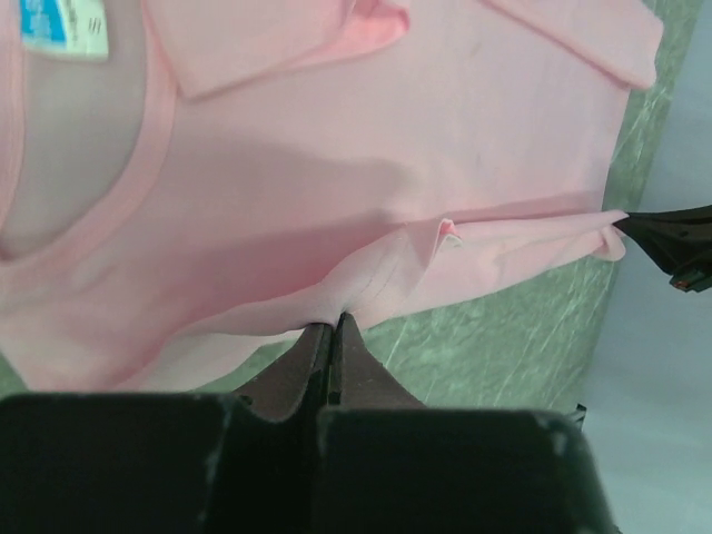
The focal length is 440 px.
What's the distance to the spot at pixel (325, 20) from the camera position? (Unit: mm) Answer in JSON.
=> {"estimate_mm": 239}
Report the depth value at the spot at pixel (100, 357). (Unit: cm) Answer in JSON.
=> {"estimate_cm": 21.6}
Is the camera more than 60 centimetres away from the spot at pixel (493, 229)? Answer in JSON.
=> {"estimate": false}
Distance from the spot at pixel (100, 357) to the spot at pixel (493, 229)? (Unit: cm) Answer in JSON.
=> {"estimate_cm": 31.2}
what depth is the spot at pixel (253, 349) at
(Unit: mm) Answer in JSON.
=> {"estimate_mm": 273}
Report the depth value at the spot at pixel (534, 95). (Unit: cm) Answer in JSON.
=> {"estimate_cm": 38.2}
